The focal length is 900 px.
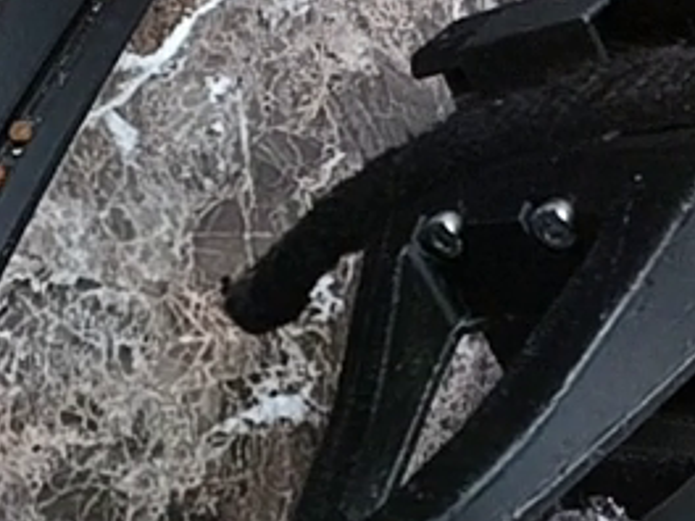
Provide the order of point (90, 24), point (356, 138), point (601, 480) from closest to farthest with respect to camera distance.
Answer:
point (601, 480) < point (90, 24) < point (356, 138)

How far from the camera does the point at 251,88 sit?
0.29 m

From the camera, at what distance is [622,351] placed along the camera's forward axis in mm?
103

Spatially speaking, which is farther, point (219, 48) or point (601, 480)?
point (219, 48)

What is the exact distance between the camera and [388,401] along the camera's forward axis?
4.80 inches

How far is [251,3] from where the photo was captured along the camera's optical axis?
1.032ft

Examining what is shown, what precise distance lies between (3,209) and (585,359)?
0.17 meters

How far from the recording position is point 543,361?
0.10m

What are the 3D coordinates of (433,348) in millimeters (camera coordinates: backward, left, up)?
(-132, -13, -13)

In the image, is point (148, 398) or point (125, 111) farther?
point (125, 111)

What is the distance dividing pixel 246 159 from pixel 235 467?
9.9 cm

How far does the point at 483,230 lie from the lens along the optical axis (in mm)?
130

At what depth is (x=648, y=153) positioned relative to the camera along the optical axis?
0.11 m

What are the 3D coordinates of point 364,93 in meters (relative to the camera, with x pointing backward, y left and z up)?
(-0.321, -0.006, 0.060)

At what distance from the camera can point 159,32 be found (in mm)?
285

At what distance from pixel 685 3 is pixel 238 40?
20.6 cm

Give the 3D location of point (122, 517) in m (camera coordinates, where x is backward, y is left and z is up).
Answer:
(-0.206, 0.054, -0.061)

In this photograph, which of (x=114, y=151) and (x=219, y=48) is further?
(x=219, y=48)

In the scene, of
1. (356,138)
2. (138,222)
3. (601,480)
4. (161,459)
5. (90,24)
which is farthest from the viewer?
(356,138)

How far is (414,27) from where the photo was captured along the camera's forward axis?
1.169 feet

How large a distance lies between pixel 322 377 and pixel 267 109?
0.09m

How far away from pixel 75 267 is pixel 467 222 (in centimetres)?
13.3

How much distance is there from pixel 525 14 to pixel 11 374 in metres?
0.15
